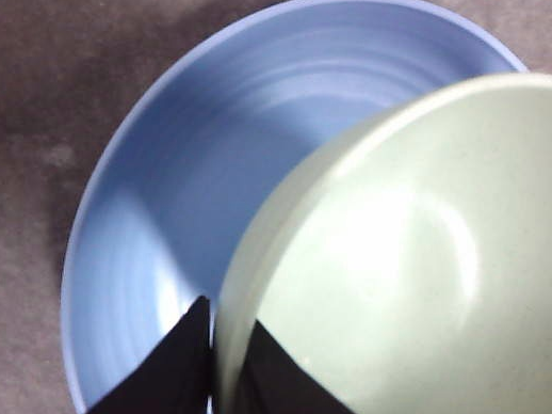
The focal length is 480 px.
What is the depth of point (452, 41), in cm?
17.2
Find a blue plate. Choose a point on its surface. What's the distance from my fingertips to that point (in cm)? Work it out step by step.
Where the fingertips would meet: at (223, 310), depth ~ 12.3 cm
Blue plate: at (313, 64), depth ~ 17.1 cm
Forward = object depth - fingertip depth = 17.1 - 12.3 = 4.8 cm
Right of the fingertips ~ 3.2 cm
Down from the fingertips ~ -7.5 cm
Distance = sqrt(forward**2 + right**2 + down**2) = sqrt(4.8**2 + 3.2**2 + (-7.5)**2) = 9.5 cm
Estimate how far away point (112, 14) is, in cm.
16.2
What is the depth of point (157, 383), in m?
0.08
